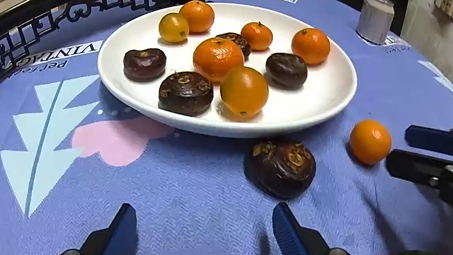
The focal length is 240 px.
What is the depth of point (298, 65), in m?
0.20
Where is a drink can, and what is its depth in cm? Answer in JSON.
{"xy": [375, 19], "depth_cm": 31.5}
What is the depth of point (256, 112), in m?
0.18
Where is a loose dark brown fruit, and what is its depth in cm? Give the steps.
Pixel: (281, 168)
Opposite edges: (277, 198), (282, 142)
Size in pixels = √((282 - 277)² + (198 - 142)²) = 56 px
Actual size ≈ 3.6 cm
Depth = focal length · actual size / size in pixels = 240 · 3.6 / 56 = 15.4 cm
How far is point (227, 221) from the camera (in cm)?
14.1
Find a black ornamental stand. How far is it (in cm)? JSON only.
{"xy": [59, 13], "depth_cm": 25.7}
